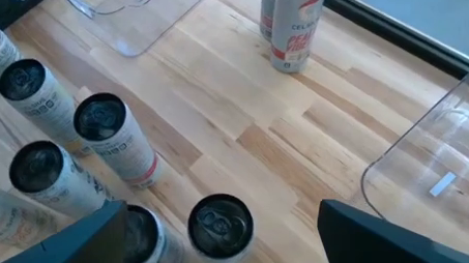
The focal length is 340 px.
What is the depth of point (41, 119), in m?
0.389
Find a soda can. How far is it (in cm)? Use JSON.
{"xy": [31, 91], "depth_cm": 35.5}
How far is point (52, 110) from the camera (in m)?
0.383
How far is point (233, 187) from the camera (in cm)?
44.6
